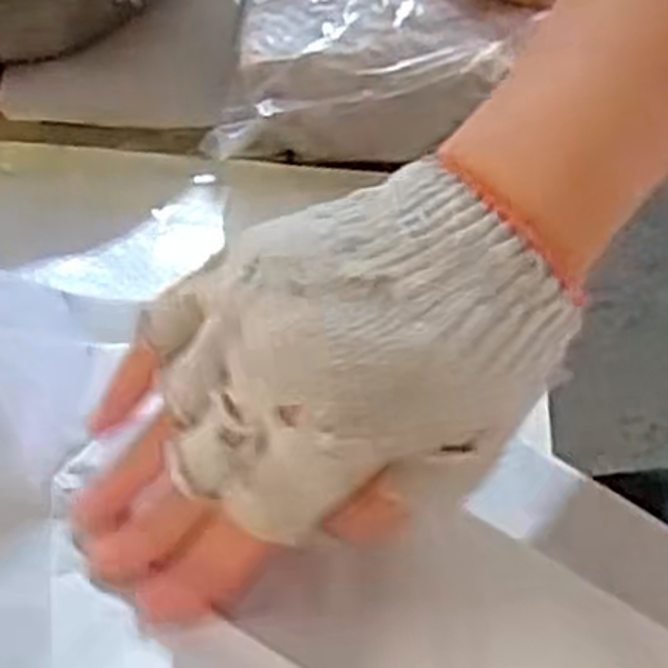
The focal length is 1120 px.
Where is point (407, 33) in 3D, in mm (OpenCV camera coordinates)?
(27, -114, 429)

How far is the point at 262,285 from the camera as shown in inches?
11.45

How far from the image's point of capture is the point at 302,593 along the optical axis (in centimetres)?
33.0

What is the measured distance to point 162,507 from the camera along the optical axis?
33.3 cm

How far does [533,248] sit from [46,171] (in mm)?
240

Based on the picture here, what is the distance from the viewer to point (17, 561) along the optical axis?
0.328m

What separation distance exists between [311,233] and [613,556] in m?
0.133

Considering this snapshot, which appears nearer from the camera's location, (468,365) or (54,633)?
(468,365)

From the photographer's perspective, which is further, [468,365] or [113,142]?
[113,142]

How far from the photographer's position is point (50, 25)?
46.9 cm

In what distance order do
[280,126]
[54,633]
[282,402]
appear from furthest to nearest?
[280,126], [54,633], [282,402]

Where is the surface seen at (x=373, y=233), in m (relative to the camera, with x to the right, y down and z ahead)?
(0.010, -0.026, 0.297)

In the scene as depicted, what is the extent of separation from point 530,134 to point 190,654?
16.8 cm

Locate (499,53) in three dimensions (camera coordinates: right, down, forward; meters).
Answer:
(0.061, -0.105, 0.430)

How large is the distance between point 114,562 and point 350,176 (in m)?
0.198

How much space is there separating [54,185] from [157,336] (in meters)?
0.165

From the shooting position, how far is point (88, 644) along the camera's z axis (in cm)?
32.4

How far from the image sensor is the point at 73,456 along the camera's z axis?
1.164 feet

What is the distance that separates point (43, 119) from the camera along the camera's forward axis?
1.537 feet

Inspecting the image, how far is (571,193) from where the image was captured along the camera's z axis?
302mm

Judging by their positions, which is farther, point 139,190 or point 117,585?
point 139,190

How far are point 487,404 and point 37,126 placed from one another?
26.0 cm

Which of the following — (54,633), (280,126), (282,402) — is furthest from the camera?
(280,126)
